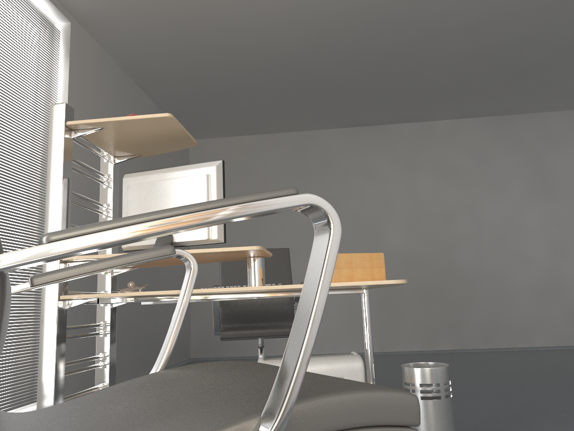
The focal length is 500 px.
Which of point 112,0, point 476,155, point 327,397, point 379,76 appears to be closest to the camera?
point 327,397

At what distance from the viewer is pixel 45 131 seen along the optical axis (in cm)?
362

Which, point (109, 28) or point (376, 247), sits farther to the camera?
point (376, 247)

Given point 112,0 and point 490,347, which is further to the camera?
point 490,347

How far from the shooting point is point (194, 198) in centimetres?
219

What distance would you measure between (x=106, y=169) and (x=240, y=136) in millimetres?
4401

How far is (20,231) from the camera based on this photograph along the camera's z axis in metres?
3.27

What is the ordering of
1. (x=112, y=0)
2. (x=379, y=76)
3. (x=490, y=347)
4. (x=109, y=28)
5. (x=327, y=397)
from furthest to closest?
(x=490, y=347) → (x=379, y=76) → (x=109, y=28) → (x=112, y=0) → (x=327, y=397)

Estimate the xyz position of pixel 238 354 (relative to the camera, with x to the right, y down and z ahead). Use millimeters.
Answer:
(-624, 1793, 6400)

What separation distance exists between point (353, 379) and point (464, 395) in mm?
1729

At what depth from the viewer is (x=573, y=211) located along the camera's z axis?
6249 millimetres

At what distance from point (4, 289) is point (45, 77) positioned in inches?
146

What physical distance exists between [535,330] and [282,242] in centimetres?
330

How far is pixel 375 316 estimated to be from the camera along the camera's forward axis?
248 inches

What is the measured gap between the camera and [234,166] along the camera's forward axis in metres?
6.85

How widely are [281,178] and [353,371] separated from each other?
4.85 metres

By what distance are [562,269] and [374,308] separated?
236 cm

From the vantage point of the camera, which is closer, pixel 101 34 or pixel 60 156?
pixel 60 156

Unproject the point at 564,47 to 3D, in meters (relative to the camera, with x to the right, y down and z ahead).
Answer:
(2.69, -1.62, 4.82)

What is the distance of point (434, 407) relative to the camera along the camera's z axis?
2.08 meters

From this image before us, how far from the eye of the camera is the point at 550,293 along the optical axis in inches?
241

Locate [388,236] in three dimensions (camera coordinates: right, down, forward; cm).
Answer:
(131, 27, 645)

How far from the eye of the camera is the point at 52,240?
0.44 metres
